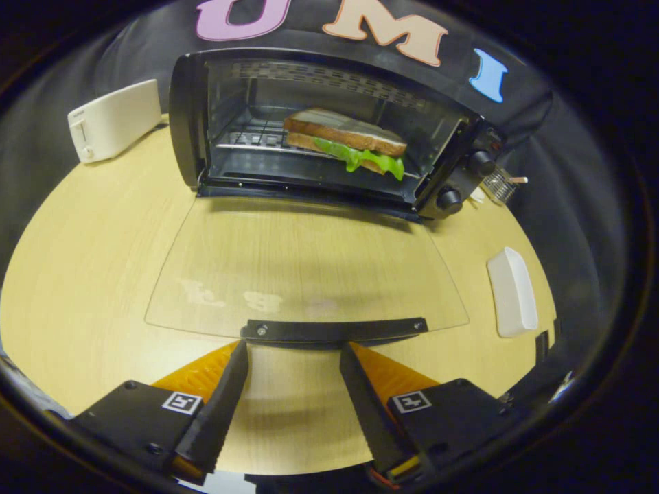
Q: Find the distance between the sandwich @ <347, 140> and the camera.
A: ~0.192 m
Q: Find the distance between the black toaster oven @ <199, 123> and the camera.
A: ~0.152 m
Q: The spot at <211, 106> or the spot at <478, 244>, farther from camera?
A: the spot at <478, 244>
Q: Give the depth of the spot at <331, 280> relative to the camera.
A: ~0.212 m
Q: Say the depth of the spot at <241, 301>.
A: ~0.174 m
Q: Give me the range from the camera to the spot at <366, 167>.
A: ~0.200 m
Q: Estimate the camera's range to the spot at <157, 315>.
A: ~0.140 m
